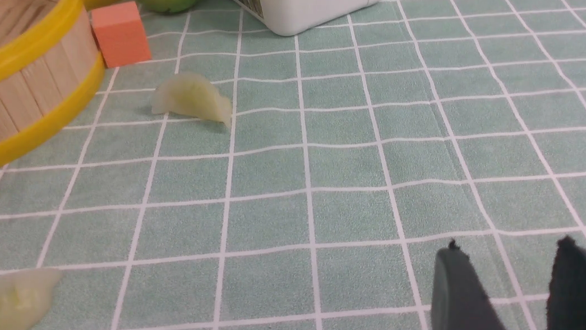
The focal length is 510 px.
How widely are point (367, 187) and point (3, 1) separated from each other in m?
0.358

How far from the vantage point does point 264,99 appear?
36.6cm

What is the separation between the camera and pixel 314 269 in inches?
10.18

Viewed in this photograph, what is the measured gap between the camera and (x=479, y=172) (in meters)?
0.299

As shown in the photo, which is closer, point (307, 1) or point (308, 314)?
point (308, 314)

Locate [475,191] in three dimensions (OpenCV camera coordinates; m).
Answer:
(0.104, 0.015, 0.288)

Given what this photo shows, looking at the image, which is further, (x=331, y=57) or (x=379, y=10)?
(x=379, y=10)

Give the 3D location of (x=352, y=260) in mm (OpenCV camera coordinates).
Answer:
(31, 49, 260)

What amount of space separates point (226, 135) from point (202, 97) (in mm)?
31

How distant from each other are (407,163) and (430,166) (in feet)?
0.046

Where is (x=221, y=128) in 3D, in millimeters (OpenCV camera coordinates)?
(-48, -25, 346)

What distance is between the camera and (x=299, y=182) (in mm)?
303

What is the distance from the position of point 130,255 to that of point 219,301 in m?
0.059

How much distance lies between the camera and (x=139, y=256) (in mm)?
273

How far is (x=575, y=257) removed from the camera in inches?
3.90

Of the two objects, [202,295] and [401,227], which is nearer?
[202,295]

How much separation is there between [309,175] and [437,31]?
0.636 feet

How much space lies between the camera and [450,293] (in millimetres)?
92

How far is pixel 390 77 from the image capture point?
375mm

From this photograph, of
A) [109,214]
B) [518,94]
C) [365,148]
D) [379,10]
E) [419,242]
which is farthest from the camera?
[379,10]

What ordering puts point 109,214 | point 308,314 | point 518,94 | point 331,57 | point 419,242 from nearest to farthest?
point 308,314, point 419,242, point 109,214, point 518,94, point 331,57

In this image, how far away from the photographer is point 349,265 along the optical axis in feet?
0.848

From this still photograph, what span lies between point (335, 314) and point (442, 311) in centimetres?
15.5
